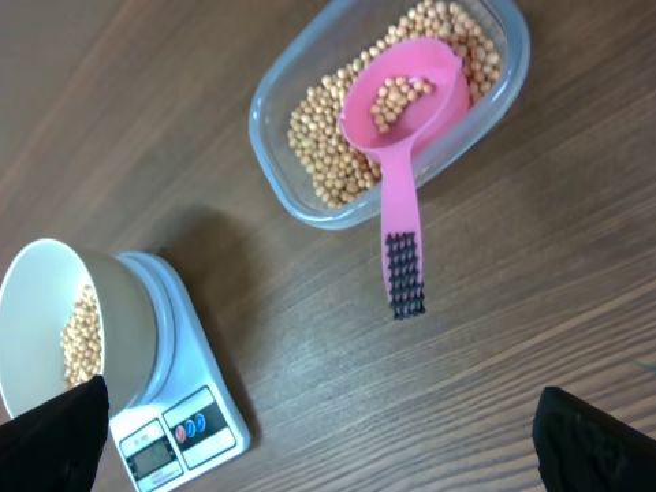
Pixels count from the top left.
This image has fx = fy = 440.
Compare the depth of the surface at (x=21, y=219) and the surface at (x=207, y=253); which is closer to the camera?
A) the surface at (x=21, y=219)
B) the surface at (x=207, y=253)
B
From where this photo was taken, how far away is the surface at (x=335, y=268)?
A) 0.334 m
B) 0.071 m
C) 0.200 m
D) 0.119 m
A
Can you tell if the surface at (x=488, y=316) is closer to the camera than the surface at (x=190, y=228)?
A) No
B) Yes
B
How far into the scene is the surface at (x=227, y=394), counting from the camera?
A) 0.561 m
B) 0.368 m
B
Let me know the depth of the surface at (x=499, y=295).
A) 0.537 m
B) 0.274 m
B
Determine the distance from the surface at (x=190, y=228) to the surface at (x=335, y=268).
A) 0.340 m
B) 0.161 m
B
